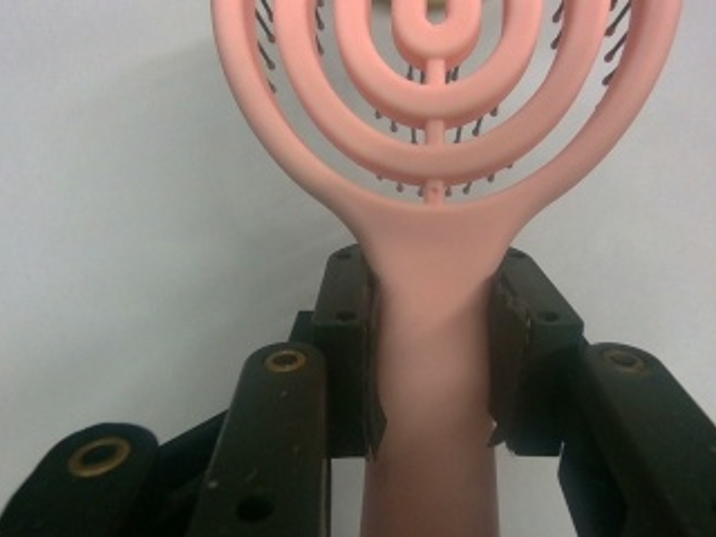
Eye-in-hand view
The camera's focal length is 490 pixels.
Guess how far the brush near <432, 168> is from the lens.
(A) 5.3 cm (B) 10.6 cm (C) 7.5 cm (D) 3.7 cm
(C) 7.5 cm
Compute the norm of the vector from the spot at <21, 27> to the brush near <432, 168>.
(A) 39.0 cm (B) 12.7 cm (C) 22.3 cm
(C) 22.3 cm
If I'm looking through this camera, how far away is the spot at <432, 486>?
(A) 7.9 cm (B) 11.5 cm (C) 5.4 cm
(A) 7.9 cm
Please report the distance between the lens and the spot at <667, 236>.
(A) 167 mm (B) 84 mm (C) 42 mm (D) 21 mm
(A) 167 mm
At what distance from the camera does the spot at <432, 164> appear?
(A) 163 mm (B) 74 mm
(B) 74 mm
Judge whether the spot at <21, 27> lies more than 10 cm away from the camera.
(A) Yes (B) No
(A) Yes
